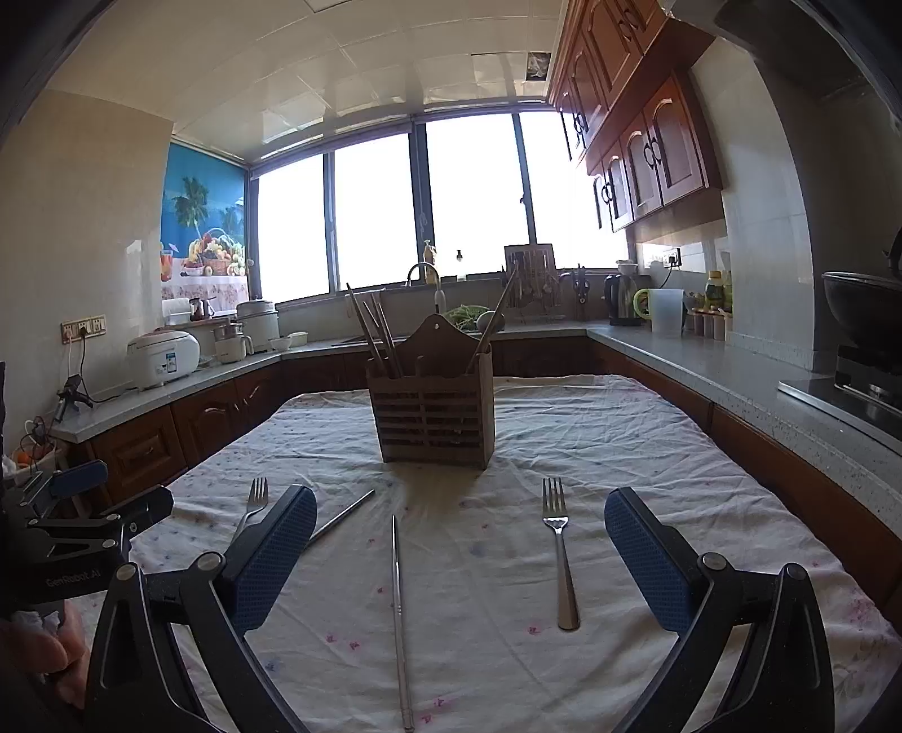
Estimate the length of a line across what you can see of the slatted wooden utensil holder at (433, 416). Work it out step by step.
Actual size ≈ 19.1 cm
Edge pixels: (430, 315), (430, 462)
Size in pixels = 462 − 315 = 147 px
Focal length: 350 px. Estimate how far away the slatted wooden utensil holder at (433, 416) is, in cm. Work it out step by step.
Depth = focal length × actual size / size in pixels = 350 × 19.1 / 147 = 45.5 cm
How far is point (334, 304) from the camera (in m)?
2.02
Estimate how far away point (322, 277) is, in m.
2.18
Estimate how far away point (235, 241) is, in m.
1.95
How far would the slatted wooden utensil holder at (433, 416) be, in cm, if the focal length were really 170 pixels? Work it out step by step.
Depth = focal length × actual size / size in pixels = 170 × 19.1 / 147 = 22.1 cm
